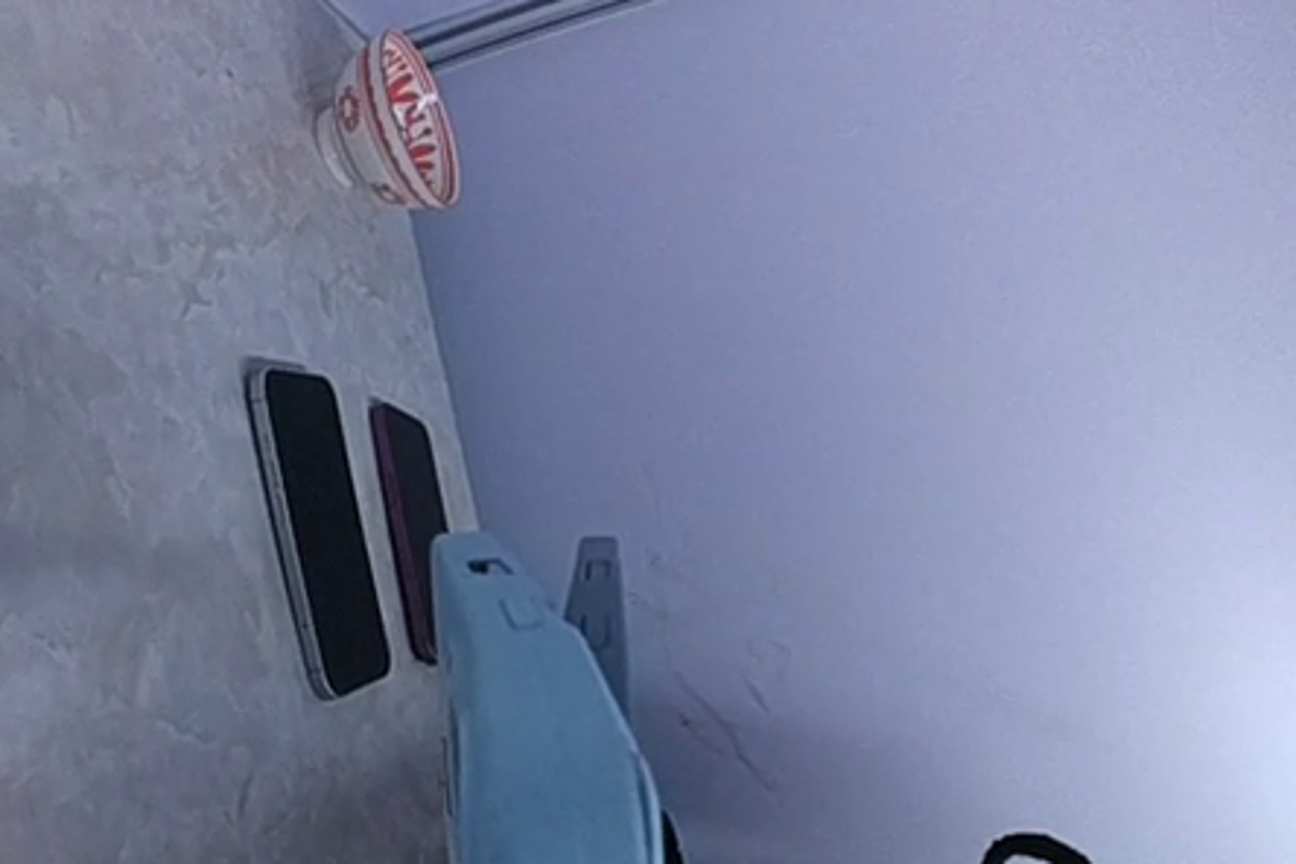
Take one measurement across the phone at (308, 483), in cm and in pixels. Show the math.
Actual size ≈ 14.6 cm
Opposite edges: (285, 366), (351, 689)
Size in the image = √((351 − 285)² + (689 − 366)²) = 330 px
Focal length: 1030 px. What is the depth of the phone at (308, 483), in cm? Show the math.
Distance from the camera = focal length × actual size / size in the image = 1030 × 14.6 / 330 = 45.6 cm
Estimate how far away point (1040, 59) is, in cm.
68.4
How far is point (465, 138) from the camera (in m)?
0.791
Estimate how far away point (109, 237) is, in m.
0.349
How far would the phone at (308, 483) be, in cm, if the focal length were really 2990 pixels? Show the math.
Distance from the camera = focal length × actual size / size in the image = 2990 × 14.6 / 330 = 132.3 cm
